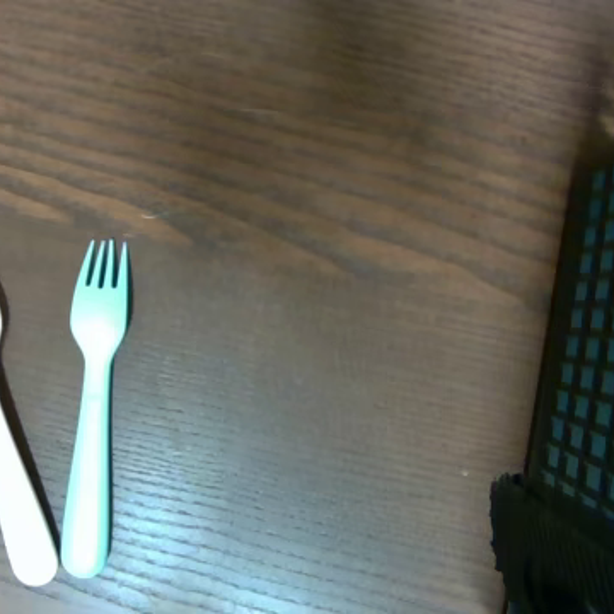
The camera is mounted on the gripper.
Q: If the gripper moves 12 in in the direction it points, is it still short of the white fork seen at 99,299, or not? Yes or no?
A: no
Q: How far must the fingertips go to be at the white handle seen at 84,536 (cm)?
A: It measures 19.3 cm.
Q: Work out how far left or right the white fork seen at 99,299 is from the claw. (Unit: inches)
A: My estimate is 2.3 in to the left.
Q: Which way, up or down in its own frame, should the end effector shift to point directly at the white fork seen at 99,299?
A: It's down.
